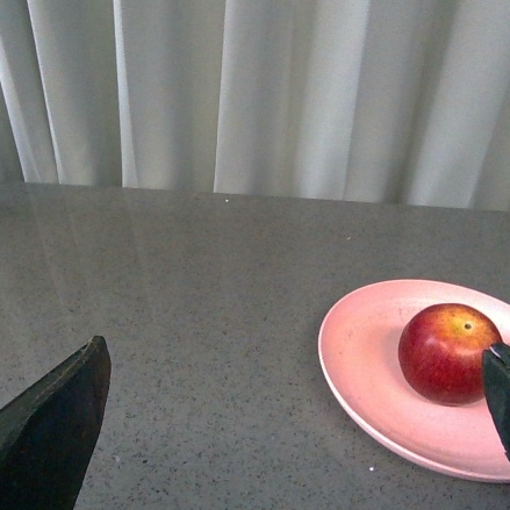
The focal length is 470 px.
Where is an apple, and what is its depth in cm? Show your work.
Location: (444, 339)
Opposite edges: (431, 400), (461, 305)
Span in the image = sqrt((461 - 431)^2 + (400 - 305)^2) = 100 px
True span: about 8.0 cm
Depth = focal length * true span / span in the image = 470 * 8.0 / 100 = 37.6 cm
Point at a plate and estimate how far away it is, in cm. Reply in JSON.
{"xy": [374, 318], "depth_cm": 47.3}
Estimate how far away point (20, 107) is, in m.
0.693
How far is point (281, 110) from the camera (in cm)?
67.4
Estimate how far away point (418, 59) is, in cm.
61.7
